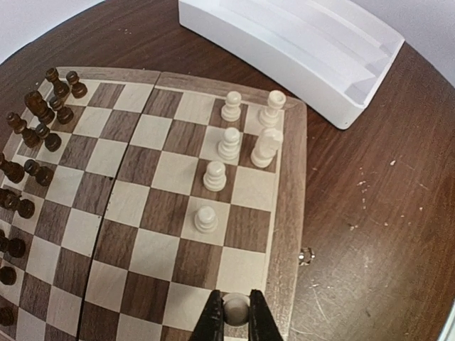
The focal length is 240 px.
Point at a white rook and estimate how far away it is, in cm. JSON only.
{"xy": [269, 117], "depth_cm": 19.1}
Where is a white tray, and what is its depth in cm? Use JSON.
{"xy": [328, 50], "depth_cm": 26.0}
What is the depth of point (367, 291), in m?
0.176
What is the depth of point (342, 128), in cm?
23.7
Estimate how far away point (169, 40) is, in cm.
26.7
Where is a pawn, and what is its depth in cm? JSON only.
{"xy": [214, 179], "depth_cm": 15.8}
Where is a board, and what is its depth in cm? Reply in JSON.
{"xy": [117, 266], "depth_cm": 14.1}
